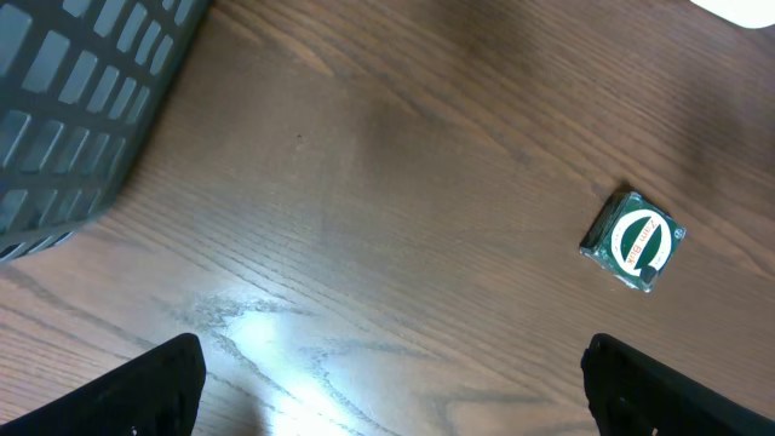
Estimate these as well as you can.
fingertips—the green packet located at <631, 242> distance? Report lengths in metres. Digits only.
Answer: 0.308
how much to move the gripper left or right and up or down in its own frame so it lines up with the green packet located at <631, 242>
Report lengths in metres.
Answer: 0.202 right, 0.089 down
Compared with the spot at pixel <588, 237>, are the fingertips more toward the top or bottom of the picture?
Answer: bottom
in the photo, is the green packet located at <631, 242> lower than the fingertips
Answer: no
